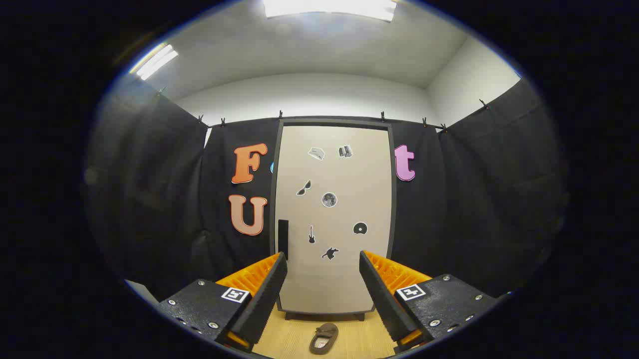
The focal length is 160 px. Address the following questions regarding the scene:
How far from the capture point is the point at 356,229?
1.467 feet

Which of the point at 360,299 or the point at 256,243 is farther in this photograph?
the point at 256,243

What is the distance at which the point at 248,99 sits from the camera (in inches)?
61.08

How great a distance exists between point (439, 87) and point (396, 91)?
647 mm

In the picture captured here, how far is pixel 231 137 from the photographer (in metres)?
1.10

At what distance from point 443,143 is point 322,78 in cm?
161.9

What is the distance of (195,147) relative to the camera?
96.0 centimetres

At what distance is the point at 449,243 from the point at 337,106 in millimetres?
1754

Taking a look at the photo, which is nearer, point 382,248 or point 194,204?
point 382,248

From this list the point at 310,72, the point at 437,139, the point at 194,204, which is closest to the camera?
the point at 194,204

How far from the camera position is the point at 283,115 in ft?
3.74

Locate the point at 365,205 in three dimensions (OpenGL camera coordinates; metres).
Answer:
(0.117, -0.065, -0.456)

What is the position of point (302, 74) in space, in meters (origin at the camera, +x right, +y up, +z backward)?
(-0.278, 1.656, -1.628)

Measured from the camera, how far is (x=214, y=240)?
91.3 centimetres

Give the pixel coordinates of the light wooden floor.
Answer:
(294, 338)

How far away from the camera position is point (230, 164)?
3.408 feet

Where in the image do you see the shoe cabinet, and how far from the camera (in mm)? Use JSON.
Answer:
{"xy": [333, 219], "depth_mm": 452}

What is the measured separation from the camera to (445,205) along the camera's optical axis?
942 mm

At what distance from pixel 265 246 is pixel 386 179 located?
33.37 inches
